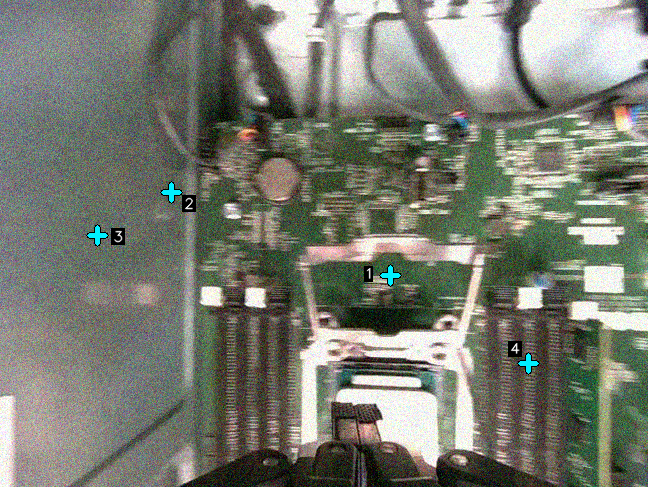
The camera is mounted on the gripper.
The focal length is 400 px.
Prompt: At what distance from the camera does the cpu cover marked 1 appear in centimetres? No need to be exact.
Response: 19 cm.

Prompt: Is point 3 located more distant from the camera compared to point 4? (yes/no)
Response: No.

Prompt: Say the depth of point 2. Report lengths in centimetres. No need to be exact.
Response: 18 cm.

